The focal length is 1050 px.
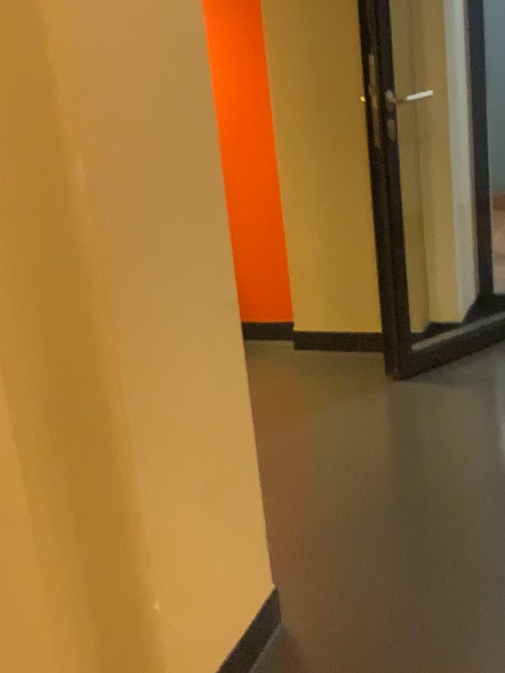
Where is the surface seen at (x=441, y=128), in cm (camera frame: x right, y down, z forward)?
(75, -83, 418)

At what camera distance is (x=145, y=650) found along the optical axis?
2.05 meters

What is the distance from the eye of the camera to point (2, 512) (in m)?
1.87

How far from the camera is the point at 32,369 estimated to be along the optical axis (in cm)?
186

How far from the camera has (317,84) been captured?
13.5 feet

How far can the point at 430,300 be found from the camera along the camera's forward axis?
14.2 feet

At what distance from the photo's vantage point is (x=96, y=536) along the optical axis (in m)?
1.97

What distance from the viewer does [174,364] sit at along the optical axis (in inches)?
81.6

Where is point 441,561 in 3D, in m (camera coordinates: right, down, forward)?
(0.49, 0.58, 2.72)

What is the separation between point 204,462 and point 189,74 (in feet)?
2.60

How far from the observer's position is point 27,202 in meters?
1.78

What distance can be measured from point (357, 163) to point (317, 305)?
0.64 m

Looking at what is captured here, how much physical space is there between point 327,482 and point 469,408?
0.71m

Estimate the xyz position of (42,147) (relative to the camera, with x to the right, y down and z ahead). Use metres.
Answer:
(-0.35, -0.31, 1.76)

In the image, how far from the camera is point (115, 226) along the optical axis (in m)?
1.85
